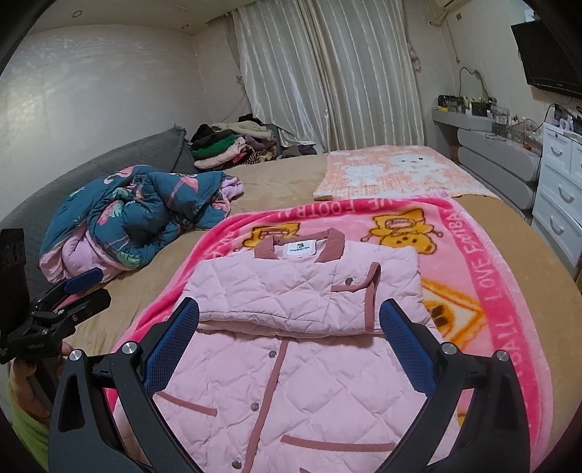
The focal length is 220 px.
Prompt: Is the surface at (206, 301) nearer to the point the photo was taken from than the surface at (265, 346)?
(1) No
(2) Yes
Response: 1

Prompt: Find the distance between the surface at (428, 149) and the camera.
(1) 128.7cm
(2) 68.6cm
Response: 1

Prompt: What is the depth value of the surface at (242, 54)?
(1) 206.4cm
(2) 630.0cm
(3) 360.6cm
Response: 1

